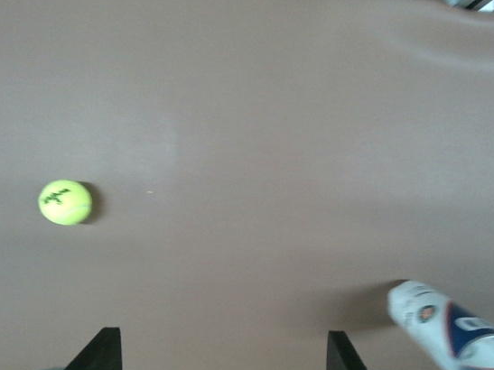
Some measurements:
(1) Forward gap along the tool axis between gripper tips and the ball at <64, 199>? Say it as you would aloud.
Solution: Fourteen inches
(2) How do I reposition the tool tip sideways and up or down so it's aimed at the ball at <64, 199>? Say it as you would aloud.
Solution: Left ten inches and up two inches
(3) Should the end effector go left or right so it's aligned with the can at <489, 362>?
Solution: Right
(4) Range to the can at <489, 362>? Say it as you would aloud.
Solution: Fourteen inches
